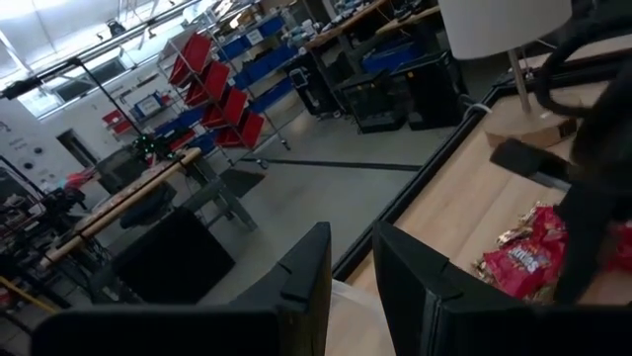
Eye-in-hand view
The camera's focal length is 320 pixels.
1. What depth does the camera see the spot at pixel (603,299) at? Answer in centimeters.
29.0 centimeters.
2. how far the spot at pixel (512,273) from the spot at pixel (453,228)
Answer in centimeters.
13.9 centimeters.
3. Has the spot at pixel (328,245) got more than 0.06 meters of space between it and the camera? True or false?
True.
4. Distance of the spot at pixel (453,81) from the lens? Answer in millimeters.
2287 millimeters.
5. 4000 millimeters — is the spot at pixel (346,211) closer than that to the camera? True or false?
True.
